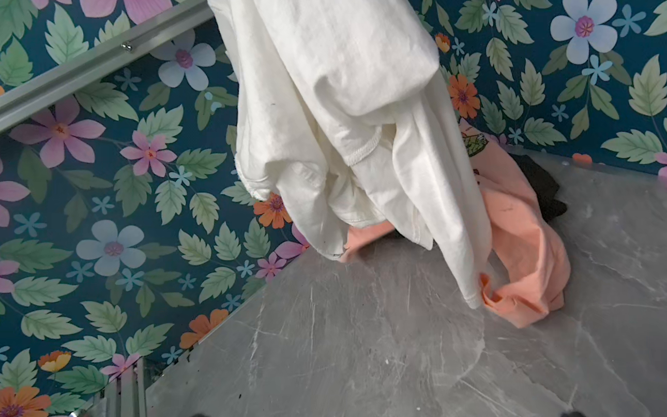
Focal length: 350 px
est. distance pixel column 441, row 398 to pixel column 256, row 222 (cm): 45.7
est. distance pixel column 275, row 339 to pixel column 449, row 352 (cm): 27.0
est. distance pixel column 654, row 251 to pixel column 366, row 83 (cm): 37.4
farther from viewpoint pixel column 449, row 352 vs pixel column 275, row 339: pixel column 275, row 339
